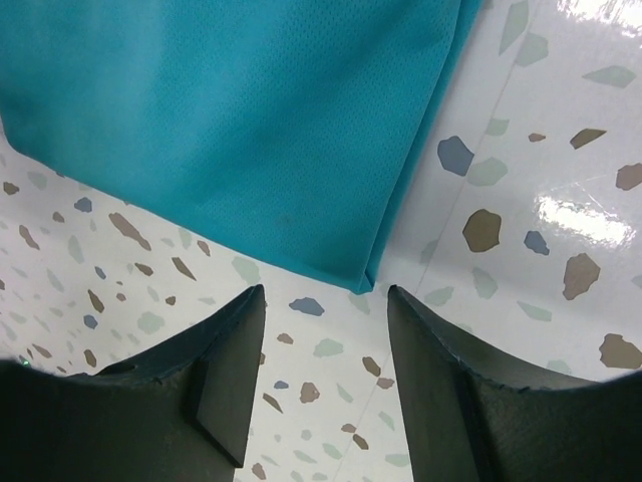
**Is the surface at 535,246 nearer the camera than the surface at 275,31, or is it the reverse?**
The surface at 275,31

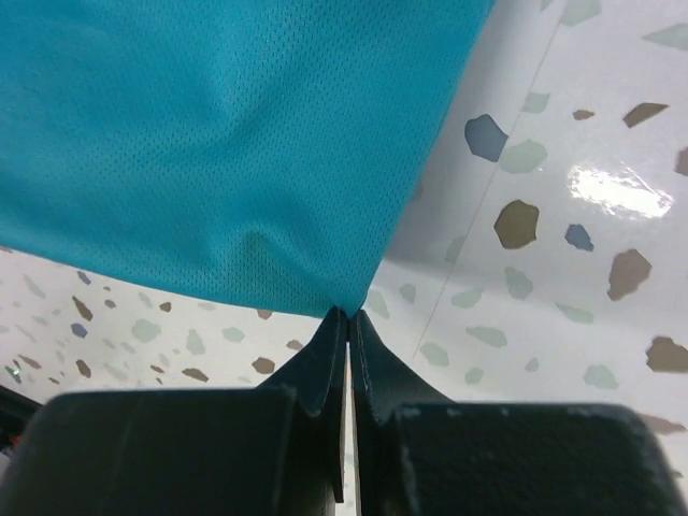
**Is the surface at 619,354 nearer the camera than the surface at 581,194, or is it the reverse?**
The surface at 581,194

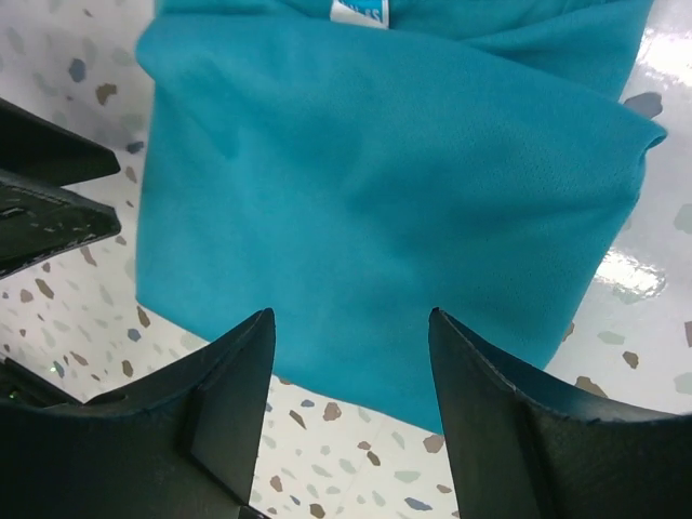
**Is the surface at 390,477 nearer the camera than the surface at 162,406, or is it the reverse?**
The surface at 162,406

